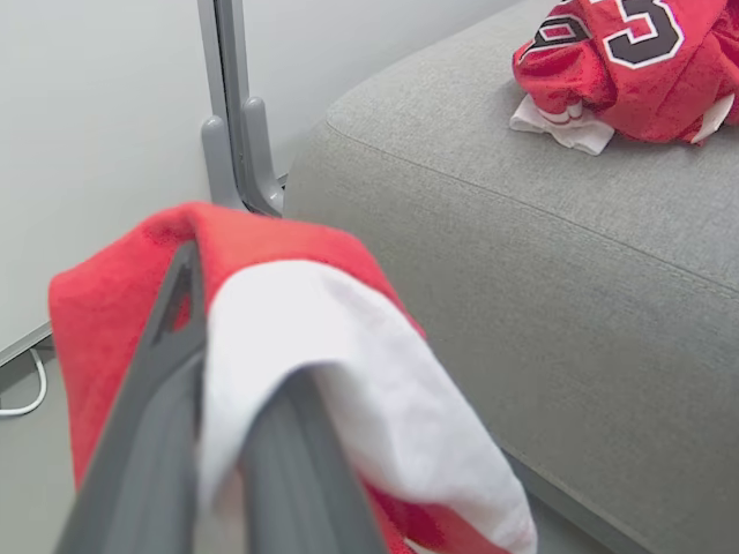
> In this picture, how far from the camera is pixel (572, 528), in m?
approximately 0.610 m
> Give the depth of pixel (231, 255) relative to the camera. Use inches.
approximately 3.1 in
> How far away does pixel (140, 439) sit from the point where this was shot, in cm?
approximately 6.0 cm
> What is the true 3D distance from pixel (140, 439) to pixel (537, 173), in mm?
approximately 423 mm
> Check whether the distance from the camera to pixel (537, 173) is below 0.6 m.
yes
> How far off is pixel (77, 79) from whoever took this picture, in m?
approximately 0.554 m
